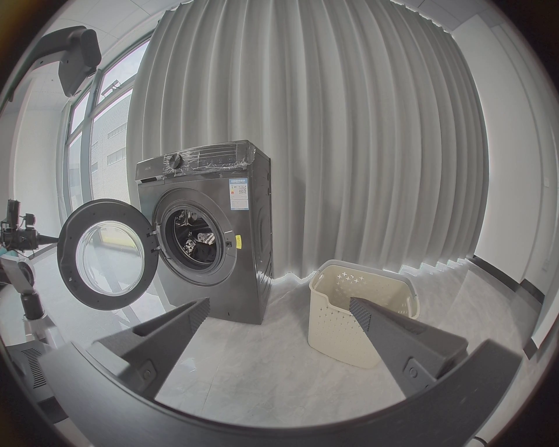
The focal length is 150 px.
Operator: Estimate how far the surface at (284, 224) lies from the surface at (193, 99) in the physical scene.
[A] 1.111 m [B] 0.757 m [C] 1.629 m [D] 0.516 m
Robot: A
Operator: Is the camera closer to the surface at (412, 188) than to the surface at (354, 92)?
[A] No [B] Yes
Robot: A
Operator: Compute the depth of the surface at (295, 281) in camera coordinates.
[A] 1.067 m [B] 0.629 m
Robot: A
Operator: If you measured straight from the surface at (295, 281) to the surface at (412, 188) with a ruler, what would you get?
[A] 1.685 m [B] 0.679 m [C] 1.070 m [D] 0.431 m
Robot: C
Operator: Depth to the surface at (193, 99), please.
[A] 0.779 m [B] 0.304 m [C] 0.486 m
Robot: A
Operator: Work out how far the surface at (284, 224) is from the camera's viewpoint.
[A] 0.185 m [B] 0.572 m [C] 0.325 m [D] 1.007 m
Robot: D
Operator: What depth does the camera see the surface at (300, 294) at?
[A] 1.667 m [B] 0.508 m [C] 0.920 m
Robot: C
